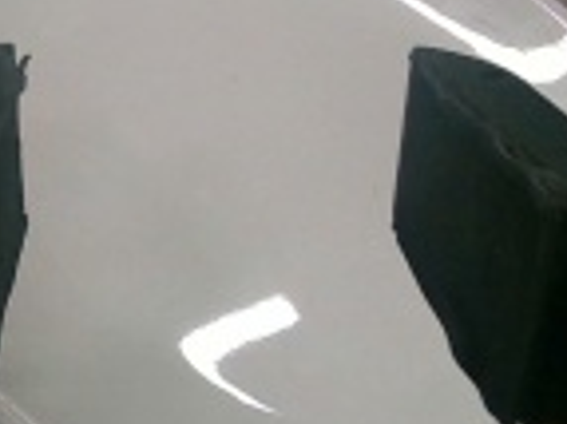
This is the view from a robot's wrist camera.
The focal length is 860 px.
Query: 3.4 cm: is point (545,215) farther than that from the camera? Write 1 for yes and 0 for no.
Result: 1
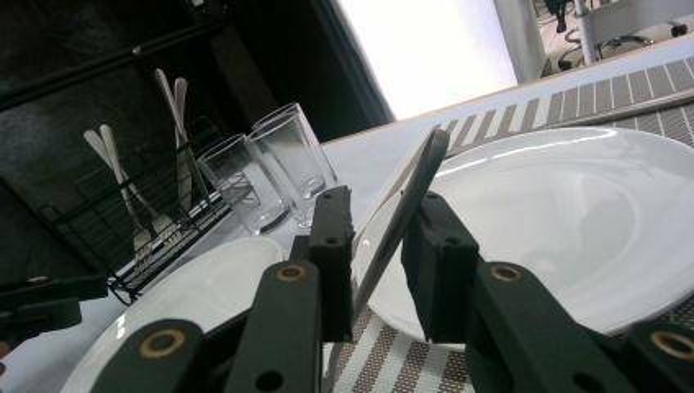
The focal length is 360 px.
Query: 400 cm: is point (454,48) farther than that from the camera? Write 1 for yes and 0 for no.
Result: 0
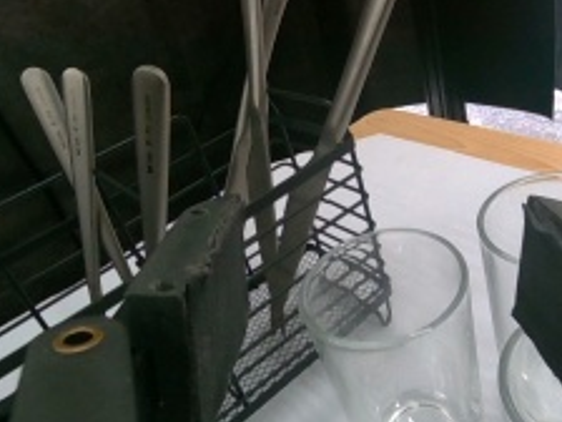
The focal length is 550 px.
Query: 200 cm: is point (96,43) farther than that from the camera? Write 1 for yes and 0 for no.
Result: 0
